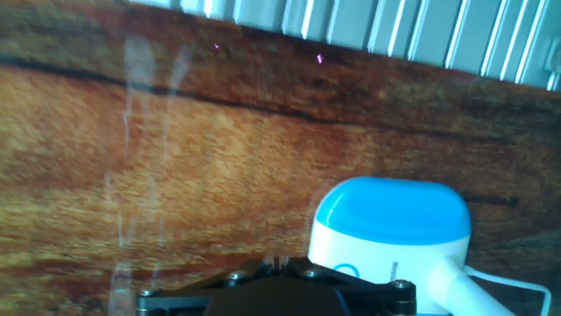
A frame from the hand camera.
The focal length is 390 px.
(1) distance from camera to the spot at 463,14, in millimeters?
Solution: 353 millimeters.
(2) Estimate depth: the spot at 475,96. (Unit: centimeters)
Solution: 37.2 centimeters.
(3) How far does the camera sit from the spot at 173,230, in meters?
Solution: 0.341 meters.
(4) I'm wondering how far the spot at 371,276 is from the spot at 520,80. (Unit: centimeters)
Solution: 23.4 centimeters.
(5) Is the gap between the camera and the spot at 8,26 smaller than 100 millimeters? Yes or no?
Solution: No.
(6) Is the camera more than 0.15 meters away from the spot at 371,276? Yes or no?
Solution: Yes.
